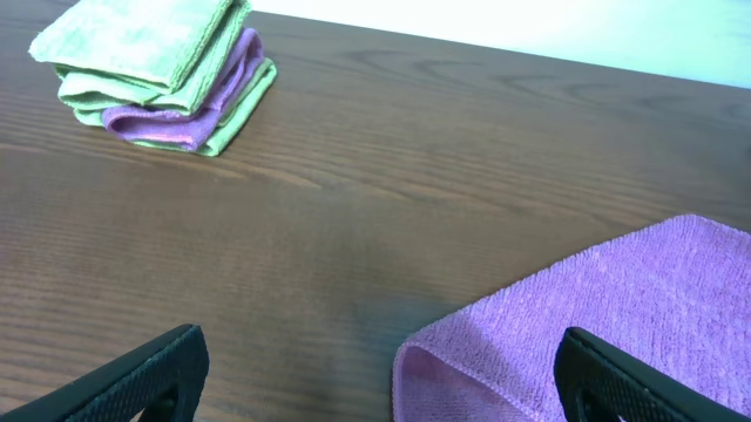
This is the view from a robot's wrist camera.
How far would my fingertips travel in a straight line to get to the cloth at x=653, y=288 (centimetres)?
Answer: 27.8 centimetres
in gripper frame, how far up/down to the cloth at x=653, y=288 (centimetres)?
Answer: 10.3 centimetres down
